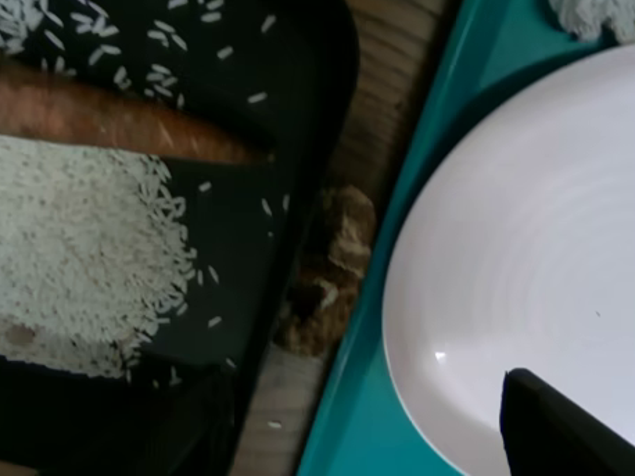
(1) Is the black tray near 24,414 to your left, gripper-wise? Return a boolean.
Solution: True
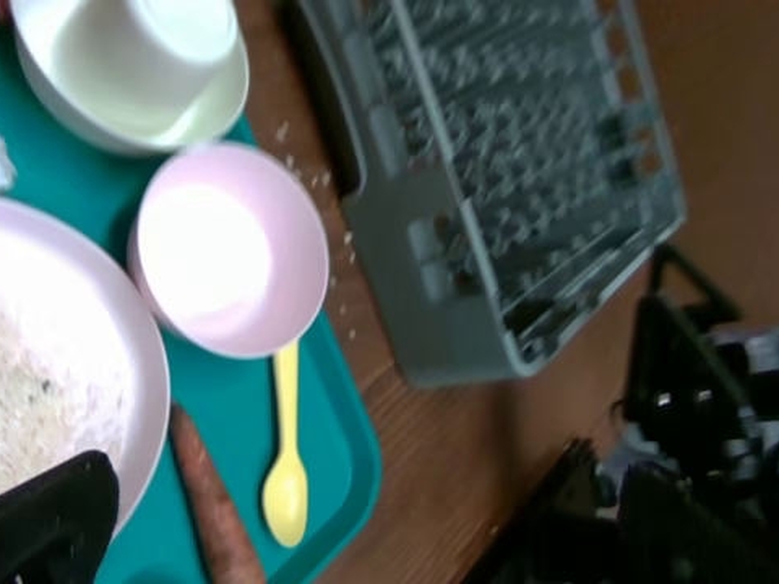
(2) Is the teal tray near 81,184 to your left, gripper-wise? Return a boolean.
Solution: True
